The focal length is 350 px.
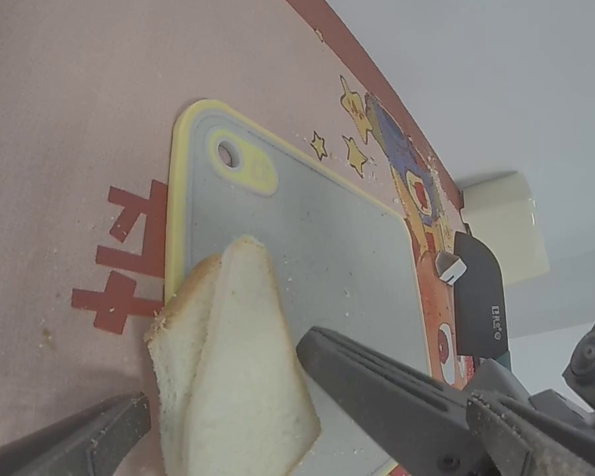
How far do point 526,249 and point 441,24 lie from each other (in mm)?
537

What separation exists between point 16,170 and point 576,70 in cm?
69.0

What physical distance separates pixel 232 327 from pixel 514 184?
78.8 cm

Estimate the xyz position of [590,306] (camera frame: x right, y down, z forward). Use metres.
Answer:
(1.194, 0.280, 1.122)

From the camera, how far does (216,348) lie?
93 millimetres

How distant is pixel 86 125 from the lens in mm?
103

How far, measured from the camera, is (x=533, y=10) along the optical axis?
1.139 feet

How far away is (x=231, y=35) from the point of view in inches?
7.29

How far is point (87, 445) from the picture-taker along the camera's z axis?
64 millimetres

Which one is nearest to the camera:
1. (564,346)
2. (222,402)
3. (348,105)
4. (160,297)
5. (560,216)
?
(222,402)

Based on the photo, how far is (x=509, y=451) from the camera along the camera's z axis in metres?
0.07

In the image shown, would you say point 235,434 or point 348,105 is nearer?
point 235,434

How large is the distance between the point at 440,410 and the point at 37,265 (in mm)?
129

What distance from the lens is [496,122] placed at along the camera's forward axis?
560mm

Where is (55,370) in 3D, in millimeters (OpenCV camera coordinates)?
(-66, 36, 78)

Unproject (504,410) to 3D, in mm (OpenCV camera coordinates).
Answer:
(56, 47, 78)

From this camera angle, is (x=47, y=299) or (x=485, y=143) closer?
(x=47, y=299)

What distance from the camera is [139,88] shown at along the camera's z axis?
124mm

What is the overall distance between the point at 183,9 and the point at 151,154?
96 mm

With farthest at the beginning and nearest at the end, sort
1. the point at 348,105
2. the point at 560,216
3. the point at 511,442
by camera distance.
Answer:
the point at 560,216, the point at 348,105, the point at 511,442

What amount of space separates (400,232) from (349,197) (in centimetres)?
9.7

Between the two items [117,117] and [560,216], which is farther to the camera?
[560,216]

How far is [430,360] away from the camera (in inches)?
12.45
